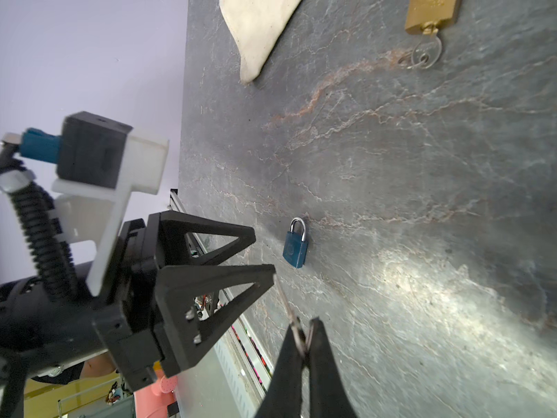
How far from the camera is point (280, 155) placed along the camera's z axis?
24.8 cm

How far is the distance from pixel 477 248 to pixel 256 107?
25.7 centimetres

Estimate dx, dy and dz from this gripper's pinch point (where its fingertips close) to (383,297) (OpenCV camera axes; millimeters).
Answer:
(61, 8, 56)

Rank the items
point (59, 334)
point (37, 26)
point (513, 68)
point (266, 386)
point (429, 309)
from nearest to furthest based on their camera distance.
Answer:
1. point (513, 68)
2. point (429, 309)
3. point (59, 334)
4. point (266, 386)
5. point (37, 26)

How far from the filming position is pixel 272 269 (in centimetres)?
18.3

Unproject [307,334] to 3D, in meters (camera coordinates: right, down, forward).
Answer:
(0.011, 0.042, 0.084)

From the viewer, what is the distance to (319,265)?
0.667 feet

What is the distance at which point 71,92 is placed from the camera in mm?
541

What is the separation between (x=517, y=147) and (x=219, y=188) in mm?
369

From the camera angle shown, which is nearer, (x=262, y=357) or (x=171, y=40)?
(x=262, y=357)

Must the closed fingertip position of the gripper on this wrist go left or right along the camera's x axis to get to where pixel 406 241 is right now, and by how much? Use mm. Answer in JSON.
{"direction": "right", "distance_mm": 69}

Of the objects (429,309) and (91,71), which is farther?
(91,71)

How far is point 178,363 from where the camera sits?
161 millimetres

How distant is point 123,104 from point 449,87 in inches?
26.38

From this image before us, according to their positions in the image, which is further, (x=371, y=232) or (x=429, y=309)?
(x=371, y=232)

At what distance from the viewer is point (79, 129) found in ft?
0.407

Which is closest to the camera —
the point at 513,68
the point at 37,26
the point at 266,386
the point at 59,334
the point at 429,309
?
the point at 513,68

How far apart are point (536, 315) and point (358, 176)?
0.112 metres

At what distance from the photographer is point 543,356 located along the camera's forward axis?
0.089 metres

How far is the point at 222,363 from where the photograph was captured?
40.8 cm

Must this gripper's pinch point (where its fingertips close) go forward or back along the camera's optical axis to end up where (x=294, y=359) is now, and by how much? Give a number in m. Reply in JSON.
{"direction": "back", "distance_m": 0.022}

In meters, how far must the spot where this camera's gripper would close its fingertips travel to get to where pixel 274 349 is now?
0.203

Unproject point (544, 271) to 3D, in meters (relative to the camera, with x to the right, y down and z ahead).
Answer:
(0.111, 0.025, 0.087)

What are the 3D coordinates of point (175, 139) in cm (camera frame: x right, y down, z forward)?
(-26.8, -17.4, 65.0)

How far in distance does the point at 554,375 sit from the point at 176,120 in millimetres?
723

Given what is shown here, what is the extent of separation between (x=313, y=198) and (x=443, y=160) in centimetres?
10.8

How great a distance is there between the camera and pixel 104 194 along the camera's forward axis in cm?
13.7
